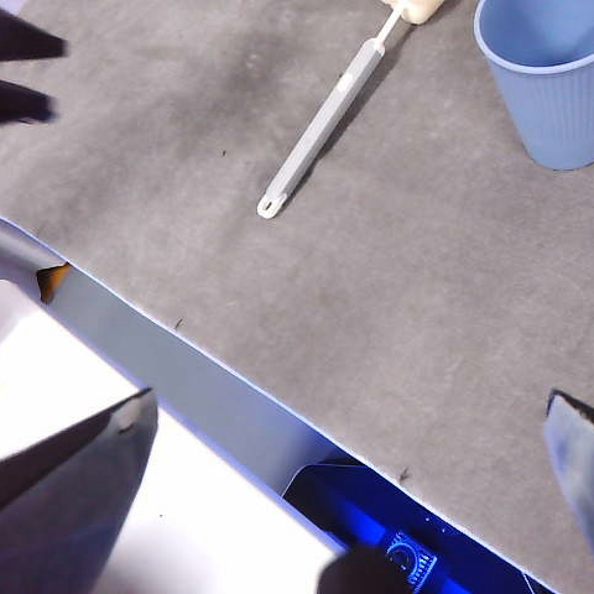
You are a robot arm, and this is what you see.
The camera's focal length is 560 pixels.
forward reach from the fingertips to the cup at (x=562, y=81) - 7 inches
Image up/down needed from the tool axis for the cup at (x=562, y=81) - up
left/right shift for the cup at (x=562, y=81) - 4 inches to the right
